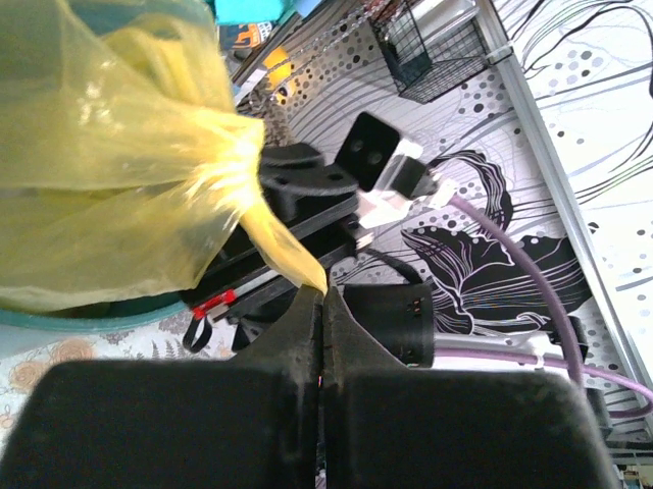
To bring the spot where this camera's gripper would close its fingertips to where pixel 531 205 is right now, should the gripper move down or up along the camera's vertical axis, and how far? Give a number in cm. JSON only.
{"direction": "up", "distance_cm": 9.3}

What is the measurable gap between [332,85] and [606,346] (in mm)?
708

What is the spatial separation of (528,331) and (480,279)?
0.406ft

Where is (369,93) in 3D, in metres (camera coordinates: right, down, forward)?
(0.088, -0.317, 0.794)

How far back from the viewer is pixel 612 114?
0.591 m

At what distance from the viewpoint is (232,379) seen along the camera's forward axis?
34 millimetres

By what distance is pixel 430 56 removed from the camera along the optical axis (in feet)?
2.018

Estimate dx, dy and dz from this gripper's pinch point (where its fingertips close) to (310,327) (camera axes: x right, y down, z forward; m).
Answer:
(-0.002, 0.004, -0.050)

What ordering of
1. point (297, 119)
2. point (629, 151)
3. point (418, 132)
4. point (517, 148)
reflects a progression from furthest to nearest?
point (297, 119)
point (418, 132)
point (517, 148)
point (629, 151)

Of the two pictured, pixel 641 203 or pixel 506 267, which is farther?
pixel 506 267

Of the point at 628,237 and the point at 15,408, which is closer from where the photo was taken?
the point at 15,408

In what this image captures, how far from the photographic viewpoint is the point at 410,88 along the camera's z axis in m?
0.623

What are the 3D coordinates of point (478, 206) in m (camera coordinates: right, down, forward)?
(0.278, -0.081, 0.723)

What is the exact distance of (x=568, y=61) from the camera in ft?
1.997

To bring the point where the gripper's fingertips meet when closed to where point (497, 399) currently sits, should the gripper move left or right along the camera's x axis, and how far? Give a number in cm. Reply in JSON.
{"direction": "right", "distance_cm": 1.6}

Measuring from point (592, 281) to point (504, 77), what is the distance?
36.5 centimetres

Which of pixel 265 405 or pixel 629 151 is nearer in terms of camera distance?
pixel 265 405

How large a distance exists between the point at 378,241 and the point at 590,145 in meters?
0.410

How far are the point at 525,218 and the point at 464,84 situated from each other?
0.260 metres

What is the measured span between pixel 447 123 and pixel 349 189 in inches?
23.50

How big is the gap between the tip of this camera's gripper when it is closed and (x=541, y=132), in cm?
63.5

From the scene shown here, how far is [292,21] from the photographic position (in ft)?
1.624

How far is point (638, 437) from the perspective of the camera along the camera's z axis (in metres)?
0.650

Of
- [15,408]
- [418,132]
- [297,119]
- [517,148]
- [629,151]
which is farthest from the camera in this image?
[297,119]

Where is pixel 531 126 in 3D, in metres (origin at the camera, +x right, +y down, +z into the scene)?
(0.335, -0.203, 0.643)

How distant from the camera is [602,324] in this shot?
25.55 inches

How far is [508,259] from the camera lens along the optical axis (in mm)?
711
